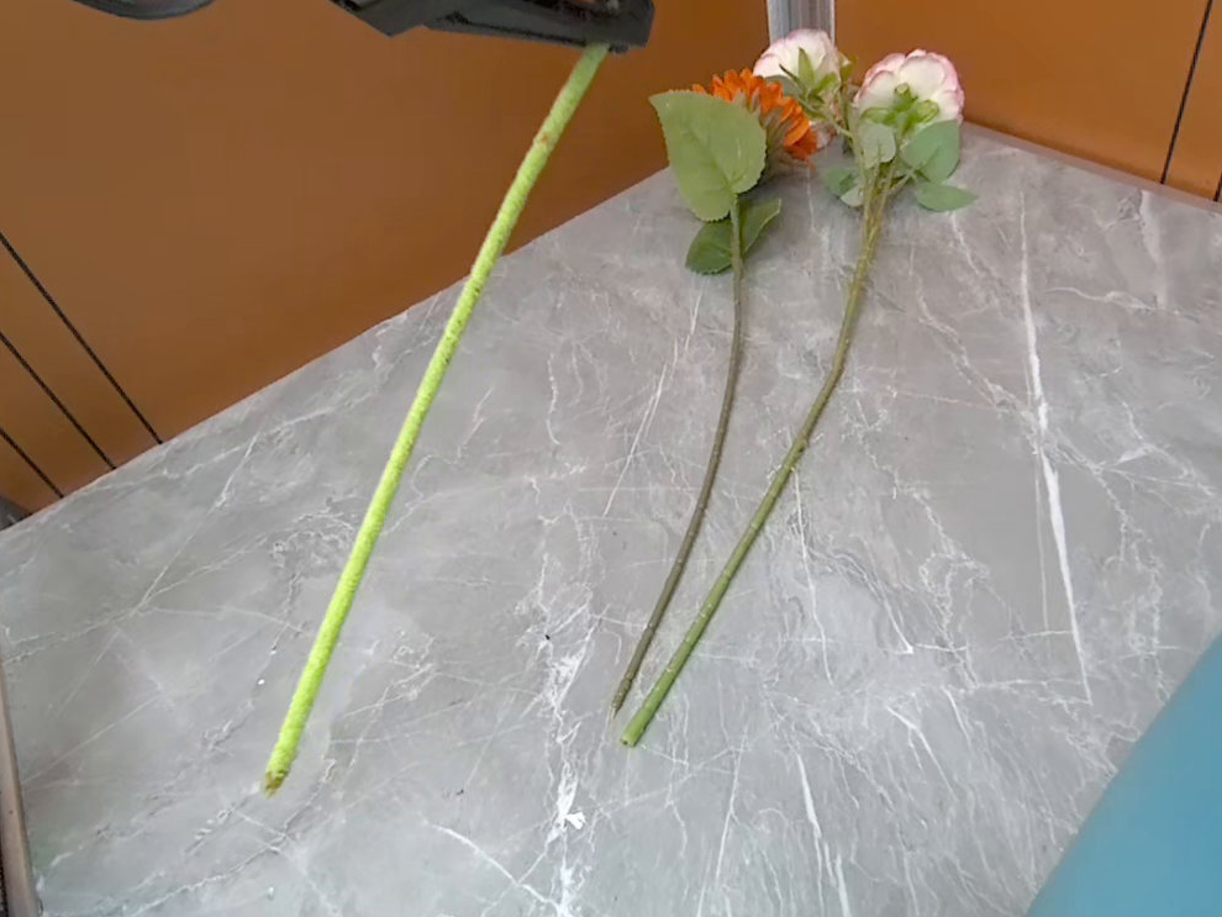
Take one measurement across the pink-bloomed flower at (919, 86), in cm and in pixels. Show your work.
Actual size ≈ 7.0 cm
Endpoints: (864, 75), (962, 95)
Size in the image = √((962 - 864)² + (95 - 75)²) = 100 px
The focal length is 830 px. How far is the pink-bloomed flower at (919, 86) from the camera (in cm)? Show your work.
Distance = focal length · actual size / size in the image = 830 · 7.0 / 100 = 58.1 cm
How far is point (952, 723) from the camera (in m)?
0.329
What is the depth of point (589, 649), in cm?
38.3
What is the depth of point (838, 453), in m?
0.435
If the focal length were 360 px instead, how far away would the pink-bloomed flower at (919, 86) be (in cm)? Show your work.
Distance = focal length · actual size / size in the image = 360 · 7.0 / 100 = 25.2 cm
